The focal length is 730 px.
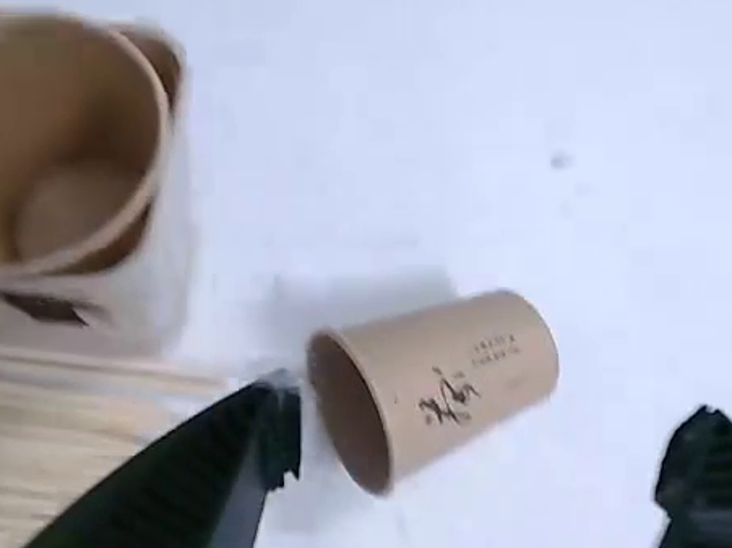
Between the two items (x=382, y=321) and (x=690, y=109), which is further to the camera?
(x=690, y=109)

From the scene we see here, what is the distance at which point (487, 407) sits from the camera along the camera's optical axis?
0.28 meters

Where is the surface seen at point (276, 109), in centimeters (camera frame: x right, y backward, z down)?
(-4.5, -36.9, -8.3)

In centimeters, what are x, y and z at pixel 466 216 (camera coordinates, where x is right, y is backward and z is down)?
(5.1, -37.3, -2.9)

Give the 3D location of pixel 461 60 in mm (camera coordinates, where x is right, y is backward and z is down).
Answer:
(51, -396, -115)

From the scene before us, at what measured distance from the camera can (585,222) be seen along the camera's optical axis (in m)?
0.38

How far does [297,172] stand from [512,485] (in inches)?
7.14

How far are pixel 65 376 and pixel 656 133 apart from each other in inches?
12.81

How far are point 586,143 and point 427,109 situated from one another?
88 millimetres

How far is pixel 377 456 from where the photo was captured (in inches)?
12.10

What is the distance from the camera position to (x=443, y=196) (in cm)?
37.3

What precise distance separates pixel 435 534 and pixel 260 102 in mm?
224

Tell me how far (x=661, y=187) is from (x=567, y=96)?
70mm

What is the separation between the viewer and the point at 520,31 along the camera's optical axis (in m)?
0.41

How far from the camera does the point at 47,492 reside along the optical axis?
301mm

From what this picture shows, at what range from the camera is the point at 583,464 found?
1.153 ft

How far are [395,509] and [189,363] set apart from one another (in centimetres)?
11.4

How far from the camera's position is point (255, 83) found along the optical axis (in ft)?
1.22

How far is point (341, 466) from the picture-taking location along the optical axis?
1.086ft
